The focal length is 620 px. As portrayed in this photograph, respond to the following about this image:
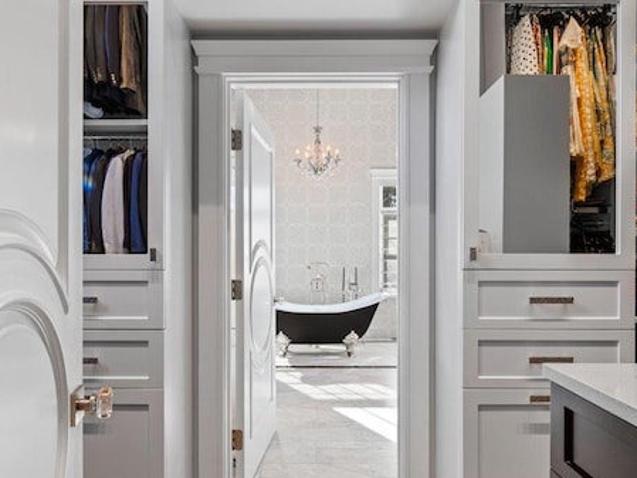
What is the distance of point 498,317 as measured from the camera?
7.66 ft

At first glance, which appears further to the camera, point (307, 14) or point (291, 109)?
point (291, 109)

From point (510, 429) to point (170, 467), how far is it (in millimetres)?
1290

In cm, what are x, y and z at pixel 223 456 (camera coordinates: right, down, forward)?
(-43, 98, 279)

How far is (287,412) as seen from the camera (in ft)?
15.4

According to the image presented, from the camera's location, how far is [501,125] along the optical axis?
2.34 metres

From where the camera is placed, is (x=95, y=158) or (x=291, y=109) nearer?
(x=95, y=158)

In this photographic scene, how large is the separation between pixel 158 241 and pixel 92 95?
1.97 feet

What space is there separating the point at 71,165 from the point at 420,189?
2005 mm

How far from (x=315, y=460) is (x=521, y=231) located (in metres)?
2.00

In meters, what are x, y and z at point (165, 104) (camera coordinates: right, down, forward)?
(-0.56, -0.50, 2.29)

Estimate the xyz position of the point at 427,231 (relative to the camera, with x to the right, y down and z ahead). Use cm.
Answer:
(49, -3, 283)

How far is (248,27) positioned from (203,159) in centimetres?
61

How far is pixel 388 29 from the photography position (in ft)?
9.21

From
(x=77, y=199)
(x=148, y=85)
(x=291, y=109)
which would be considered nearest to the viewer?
(x=77, y=199)

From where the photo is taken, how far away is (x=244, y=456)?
10.0 ft

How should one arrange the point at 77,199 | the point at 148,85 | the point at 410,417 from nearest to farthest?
the point at 77,199, the point at 148,85, the point at 410,417

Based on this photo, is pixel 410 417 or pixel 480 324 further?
pixel 410 417

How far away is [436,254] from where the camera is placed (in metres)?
2.79

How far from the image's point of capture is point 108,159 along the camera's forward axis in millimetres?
2303

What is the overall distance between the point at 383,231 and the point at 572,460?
22.9 ft

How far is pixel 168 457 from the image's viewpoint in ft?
7.55

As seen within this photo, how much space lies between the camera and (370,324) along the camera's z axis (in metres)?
7.91
